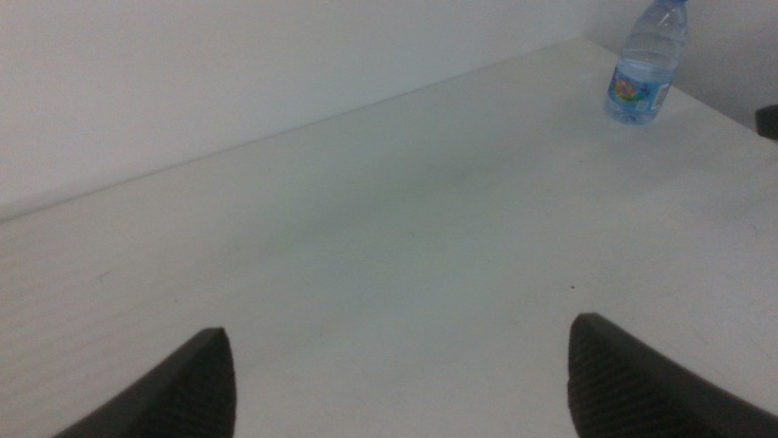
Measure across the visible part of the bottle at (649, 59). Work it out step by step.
Physical span ~ 6.0 cm
Edges: (624, 48), (675, 70)
Span in the image = sqrt((675 - 624)**2 + (70 - 48)**2) = 56 px
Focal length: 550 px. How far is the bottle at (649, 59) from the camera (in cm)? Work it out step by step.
Distance from the camera = focal length * physical span / span in the image = 550 * 6.0 / 56 = 58.9 cm
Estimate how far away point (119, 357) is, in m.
0.459
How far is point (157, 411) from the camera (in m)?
0.084
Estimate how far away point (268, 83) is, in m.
0.609
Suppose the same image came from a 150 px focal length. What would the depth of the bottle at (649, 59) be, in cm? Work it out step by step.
Distance from the camera = focal length * physical span / span in the image = 150 * 6.0 / 56 = 16.1 cm
